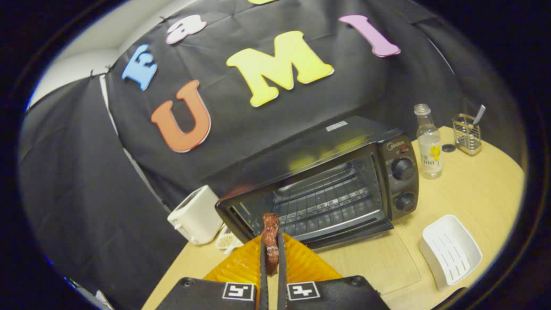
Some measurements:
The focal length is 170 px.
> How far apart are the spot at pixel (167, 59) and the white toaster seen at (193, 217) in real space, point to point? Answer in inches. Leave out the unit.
31.3
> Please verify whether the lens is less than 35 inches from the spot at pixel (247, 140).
Yes
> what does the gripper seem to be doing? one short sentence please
it's holding a small reddish-brown item in front of a toaster oven, maybe to put it inside.
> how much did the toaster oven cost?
can't tell from the photo
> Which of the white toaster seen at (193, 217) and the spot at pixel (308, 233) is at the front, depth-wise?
spot at pixel (308, 233)
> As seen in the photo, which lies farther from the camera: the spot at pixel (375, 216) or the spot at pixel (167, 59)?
spot at pixel (167, 59)
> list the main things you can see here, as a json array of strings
["toaster oven", "foam letters", "black cloth", "glass bottle", "wire holder", "white basket", "white appliance", "gripper", "small reddish-brown item", "table"]
